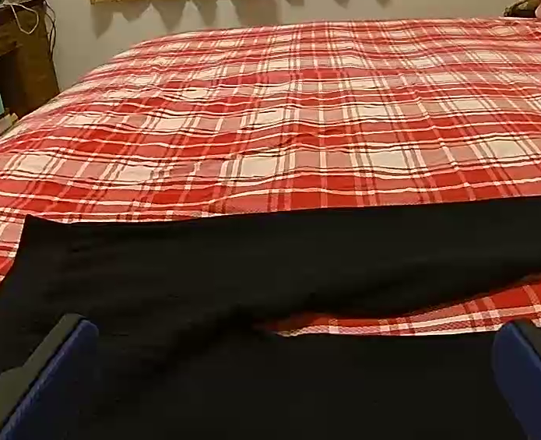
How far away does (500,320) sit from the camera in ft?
1.136

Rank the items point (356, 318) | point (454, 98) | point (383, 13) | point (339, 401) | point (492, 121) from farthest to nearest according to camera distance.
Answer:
1. point (383, 13)
2. point (454, 98)
3. point (492, 121)
4. point (356, 318)
5. point (339, 401)

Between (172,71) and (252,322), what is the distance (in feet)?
2.939

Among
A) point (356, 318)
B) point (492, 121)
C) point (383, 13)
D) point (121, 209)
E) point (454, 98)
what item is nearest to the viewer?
point (356, 318)

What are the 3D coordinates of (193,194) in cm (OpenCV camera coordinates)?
(-9.3, -3.0, 57.6)

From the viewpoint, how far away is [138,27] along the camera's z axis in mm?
2449

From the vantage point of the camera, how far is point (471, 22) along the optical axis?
1.415m

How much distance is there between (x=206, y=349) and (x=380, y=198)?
0.897ft

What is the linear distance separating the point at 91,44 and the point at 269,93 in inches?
81.78

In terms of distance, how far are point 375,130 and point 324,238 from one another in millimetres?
302

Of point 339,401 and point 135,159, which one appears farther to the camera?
point 135,159

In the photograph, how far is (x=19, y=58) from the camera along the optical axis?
7.164 ft

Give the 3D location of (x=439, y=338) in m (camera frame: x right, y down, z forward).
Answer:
(0.124, 0.090, 0.334)

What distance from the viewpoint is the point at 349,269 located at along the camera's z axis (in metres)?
0.397

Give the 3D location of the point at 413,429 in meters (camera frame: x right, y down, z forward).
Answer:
(0.090, 0.137, 0.279)

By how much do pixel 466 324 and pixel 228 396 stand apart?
7.49 inches

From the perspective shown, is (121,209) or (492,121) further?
(492,121)

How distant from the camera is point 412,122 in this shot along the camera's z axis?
2.298 ft

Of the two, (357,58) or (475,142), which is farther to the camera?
(357,58)

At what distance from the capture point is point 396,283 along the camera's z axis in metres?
0.381

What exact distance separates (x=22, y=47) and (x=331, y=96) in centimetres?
209.1

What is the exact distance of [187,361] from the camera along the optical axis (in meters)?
0.340

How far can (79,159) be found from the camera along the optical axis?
67.0cm
